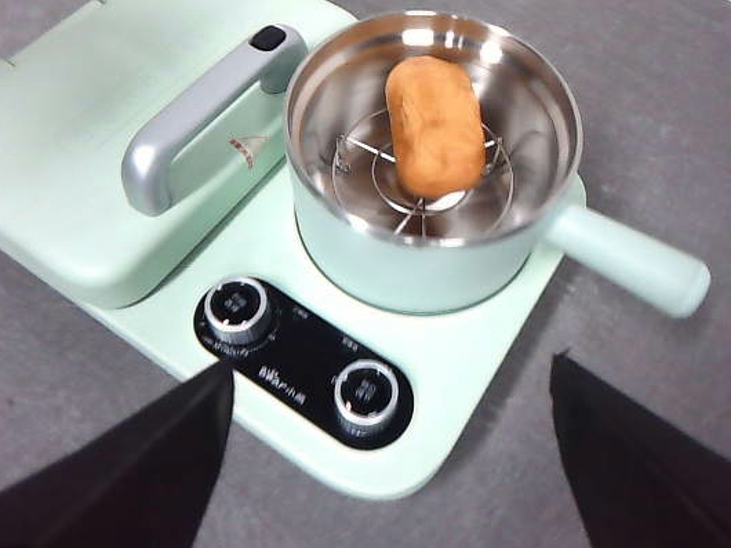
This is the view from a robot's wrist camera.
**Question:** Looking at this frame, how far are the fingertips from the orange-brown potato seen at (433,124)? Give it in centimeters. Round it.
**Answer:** 22 cm

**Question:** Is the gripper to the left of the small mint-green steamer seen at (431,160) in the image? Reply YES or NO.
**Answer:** YES

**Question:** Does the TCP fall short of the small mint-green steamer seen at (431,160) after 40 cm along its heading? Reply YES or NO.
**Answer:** NO

